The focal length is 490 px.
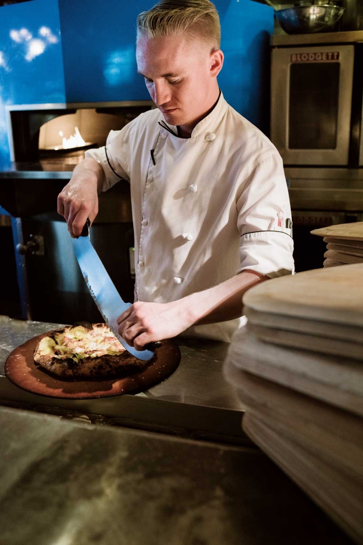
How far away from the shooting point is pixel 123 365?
1393mm

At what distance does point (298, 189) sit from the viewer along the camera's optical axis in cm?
338

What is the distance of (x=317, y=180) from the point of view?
11.3 ft

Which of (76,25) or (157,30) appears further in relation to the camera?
(76,25)

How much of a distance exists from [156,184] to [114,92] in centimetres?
192

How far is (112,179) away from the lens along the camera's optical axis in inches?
92.0

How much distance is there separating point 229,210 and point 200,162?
0.81ft

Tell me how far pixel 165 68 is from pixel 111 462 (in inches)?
54.4

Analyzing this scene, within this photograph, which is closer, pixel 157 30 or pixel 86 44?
pixel 157 30

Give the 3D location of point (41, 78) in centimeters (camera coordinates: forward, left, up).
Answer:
(378, 109, 151)

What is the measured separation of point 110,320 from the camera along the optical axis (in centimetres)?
148

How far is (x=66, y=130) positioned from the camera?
13.3 ft

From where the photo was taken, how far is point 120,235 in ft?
11.2

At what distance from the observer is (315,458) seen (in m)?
0.49

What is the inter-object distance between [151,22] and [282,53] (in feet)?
6.65

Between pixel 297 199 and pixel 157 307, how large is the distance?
2288mm

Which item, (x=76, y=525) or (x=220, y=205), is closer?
(x=76, y=525)

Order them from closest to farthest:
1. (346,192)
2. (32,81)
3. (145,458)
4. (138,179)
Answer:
(145,458), (138,179), (346,192), (32,81)

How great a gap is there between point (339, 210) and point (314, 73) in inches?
37.8

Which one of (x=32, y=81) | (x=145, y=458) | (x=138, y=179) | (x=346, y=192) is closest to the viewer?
(x=145, y=458)

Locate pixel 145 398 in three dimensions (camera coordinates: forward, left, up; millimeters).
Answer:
(1224, 90, -317)

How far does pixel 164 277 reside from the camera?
2.05m

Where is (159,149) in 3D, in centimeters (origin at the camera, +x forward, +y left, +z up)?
(205, 9, 52)
